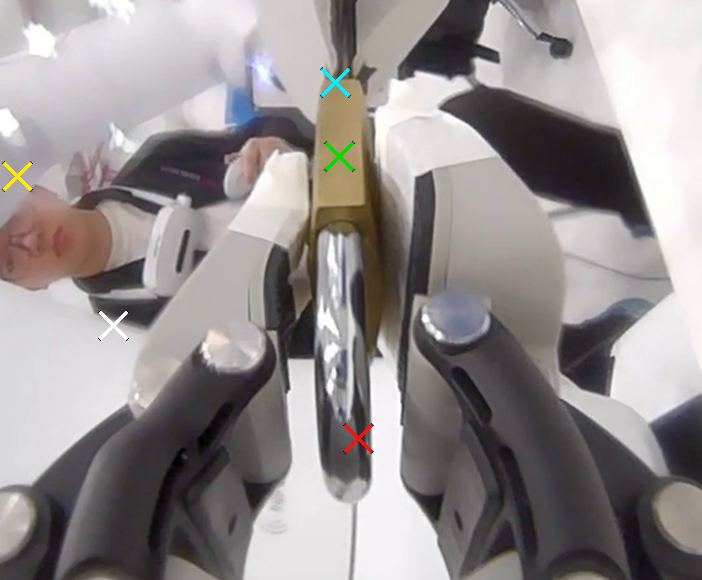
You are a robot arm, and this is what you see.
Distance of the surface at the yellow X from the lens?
~0.518 meters.
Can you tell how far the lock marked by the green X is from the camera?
~0.101 meters.
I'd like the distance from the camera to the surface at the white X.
~0.413 meters.
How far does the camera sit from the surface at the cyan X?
~0.118 meters.
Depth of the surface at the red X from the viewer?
~0.094 meters.
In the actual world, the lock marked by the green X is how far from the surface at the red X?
~0.041 meters.
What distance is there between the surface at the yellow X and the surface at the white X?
~0.193 meters.
